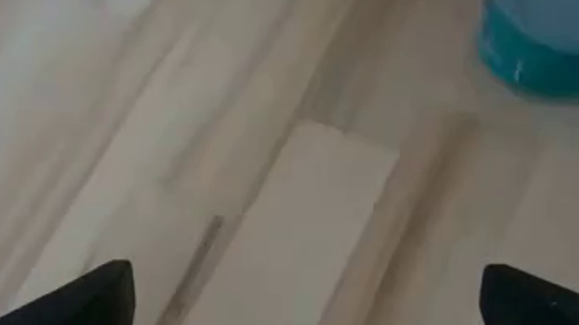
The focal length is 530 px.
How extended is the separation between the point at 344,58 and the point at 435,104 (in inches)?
1.66

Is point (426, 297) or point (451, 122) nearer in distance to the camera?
point (426, 297)

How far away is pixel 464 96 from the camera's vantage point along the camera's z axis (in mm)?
209

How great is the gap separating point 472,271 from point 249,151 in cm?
9.5

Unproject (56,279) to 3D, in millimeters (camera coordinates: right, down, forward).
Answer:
(-92, 47, 204)

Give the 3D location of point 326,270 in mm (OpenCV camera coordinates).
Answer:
(13, 39, 189)

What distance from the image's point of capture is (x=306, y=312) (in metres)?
0.184

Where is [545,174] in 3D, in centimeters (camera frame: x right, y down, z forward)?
(9.0, 0.5, 19.1)

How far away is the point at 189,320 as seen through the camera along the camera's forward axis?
189 mm

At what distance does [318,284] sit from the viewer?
0.188m

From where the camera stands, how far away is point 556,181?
19.0 cm

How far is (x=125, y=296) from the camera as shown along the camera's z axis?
0.320 ft

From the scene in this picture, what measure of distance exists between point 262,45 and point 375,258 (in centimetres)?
10.5

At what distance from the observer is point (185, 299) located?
193mm

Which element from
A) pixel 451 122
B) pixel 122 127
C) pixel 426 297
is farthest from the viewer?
pixel 122 127

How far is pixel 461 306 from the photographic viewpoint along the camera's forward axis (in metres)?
0.177

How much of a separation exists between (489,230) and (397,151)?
4.4 centimetres

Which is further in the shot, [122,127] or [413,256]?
[122,127]

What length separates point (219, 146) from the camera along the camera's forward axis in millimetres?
217

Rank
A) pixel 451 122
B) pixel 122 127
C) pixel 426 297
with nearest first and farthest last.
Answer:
1. pixel 426 297
2. pixel 451 122
3. pixel 122 127

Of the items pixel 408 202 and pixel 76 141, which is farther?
pixel 76 141

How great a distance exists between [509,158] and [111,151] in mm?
158
